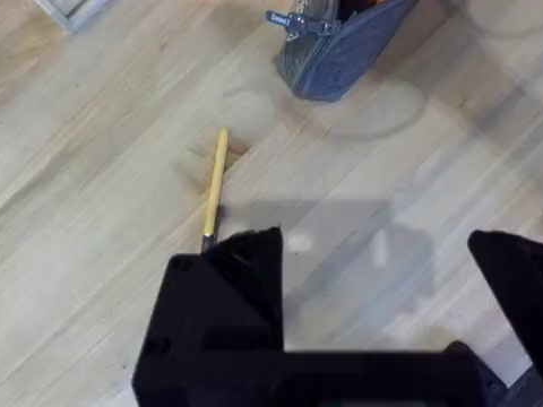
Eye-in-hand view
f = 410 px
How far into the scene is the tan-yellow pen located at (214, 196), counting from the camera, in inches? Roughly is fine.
It's 17 inches away.
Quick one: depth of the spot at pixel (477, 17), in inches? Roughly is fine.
It's roughly 17 inches from the lens.
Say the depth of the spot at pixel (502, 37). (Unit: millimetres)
It's 434 millimetres away.
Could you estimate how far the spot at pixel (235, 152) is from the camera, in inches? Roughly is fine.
17 inches from the camera.
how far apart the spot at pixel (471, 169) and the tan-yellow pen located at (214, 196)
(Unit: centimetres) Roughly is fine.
Roughly 27 centimetres.
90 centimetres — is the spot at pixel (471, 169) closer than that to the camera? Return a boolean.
true
